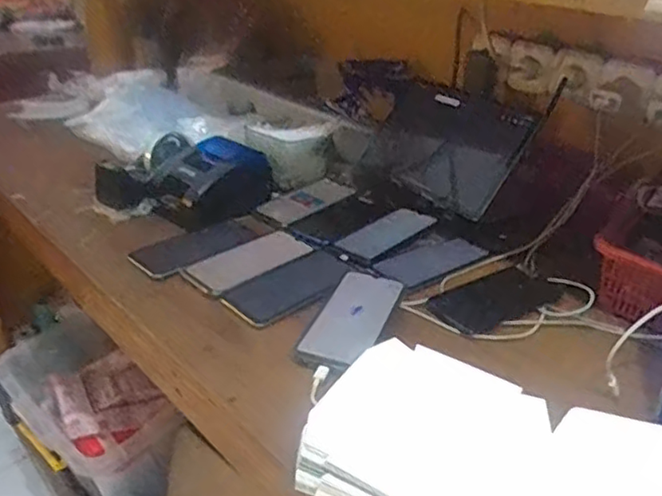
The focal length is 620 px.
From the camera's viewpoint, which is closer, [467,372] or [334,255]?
[467,372]

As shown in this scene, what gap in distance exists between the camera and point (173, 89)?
1.317m

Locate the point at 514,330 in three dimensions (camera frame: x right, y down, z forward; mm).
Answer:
(207, 93, 698)

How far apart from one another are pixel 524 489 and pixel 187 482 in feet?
2.726

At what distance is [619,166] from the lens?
85.8 centimetres

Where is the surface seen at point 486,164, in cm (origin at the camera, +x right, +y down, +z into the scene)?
(26.1, -13.9, 103.5)

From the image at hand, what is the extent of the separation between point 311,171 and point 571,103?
418mm

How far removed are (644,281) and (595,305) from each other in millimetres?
58

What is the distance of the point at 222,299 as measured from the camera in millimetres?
732

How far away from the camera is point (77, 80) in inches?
53.32

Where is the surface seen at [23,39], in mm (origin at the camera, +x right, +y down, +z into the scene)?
(-877, -595, 1766)

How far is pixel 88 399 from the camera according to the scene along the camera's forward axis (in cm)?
114.9

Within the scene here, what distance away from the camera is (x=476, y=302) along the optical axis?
2.391ft

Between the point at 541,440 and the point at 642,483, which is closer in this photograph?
the point at 642,483

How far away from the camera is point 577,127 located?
92.9 centimetres

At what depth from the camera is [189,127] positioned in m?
0.979

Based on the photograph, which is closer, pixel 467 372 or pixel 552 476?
pixel 552 476

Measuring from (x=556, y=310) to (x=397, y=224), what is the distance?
258mm

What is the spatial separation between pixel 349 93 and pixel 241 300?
0.547 m

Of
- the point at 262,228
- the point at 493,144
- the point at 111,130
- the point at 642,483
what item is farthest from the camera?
the point at 111,130

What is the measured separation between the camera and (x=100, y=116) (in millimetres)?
1188

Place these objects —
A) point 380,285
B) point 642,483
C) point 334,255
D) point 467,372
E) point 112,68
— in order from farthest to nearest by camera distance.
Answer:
point 112,68 → point 334,255 → point 380,285 → point 467,372 → point 642,483

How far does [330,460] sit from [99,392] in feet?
2.599
